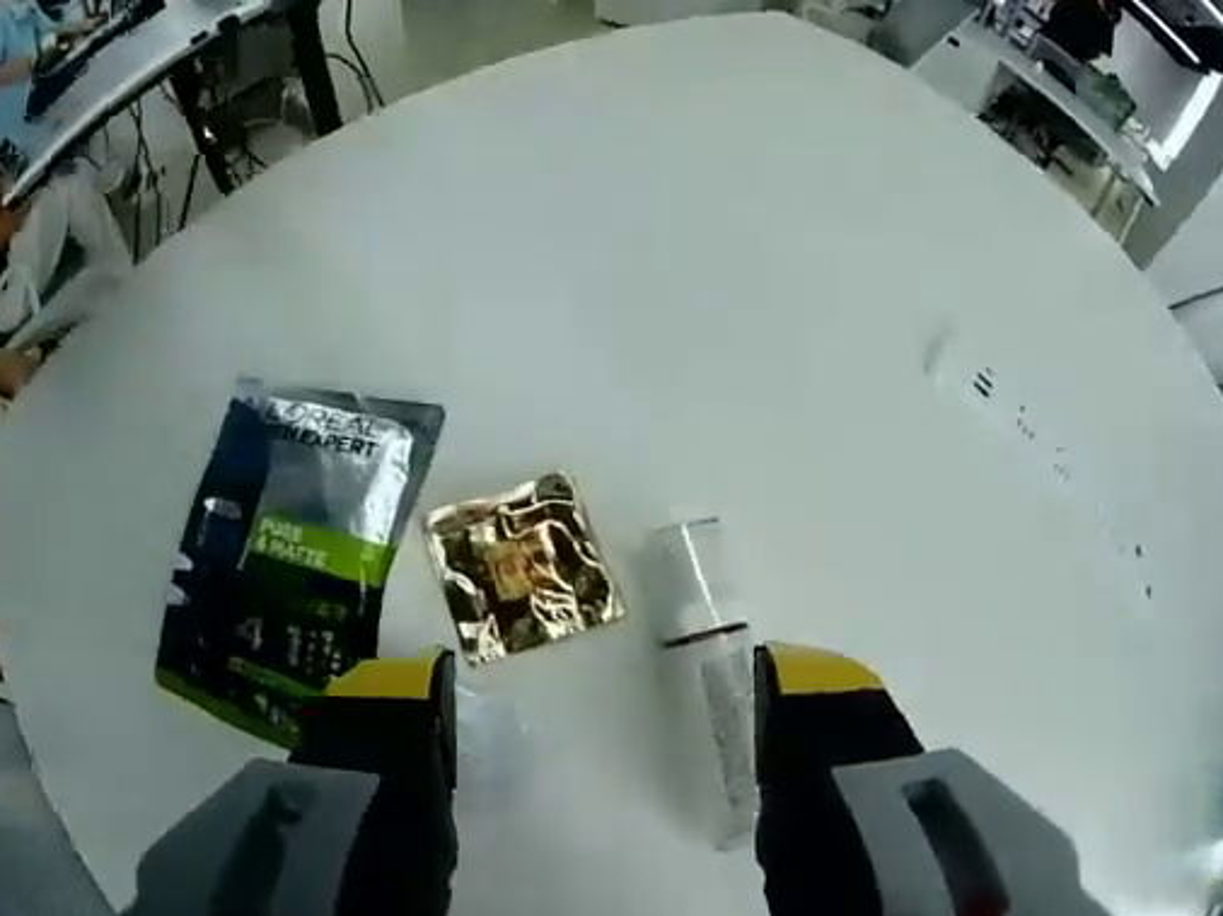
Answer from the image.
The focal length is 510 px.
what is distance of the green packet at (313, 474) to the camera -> It's roughly 19.8 centimeters from the lens.
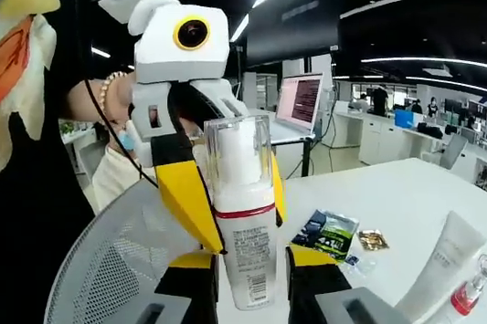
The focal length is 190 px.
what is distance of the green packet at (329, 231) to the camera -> It's roughly 38.2 centimeters from the lens.
